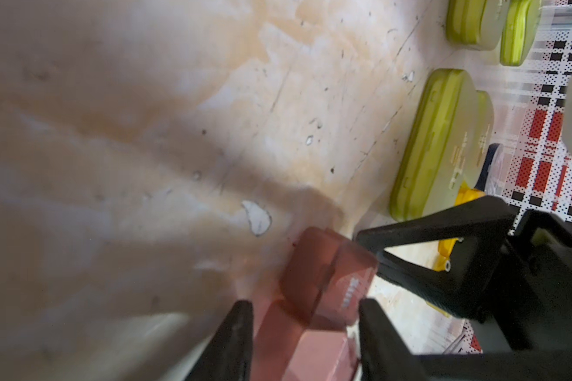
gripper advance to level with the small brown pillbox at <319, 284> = 1.1 centimeters
